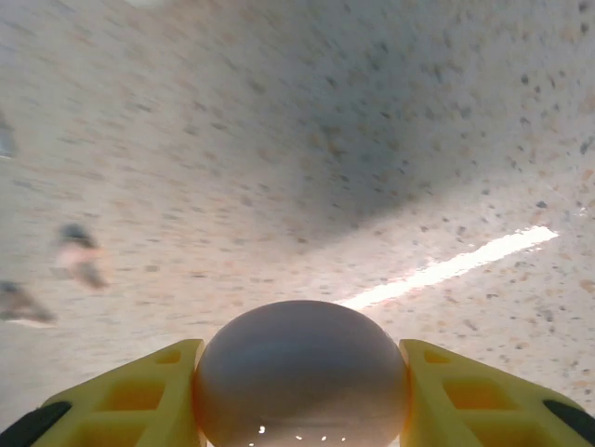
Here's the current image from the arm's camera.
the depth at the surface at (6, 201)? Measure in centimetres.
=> 18.0 centimetres
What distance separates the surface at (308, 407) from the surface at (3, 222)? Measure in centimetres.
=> 19.9 centimetres
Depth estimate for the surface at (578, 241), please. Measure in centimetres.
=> 12.0 centimetres
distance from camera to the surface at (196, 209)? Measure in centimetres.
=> 15.4 centimetres
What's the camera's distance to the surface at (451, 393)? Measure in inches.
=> 2.7 inches
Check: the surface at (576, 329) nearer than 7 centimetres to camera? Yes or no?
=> no
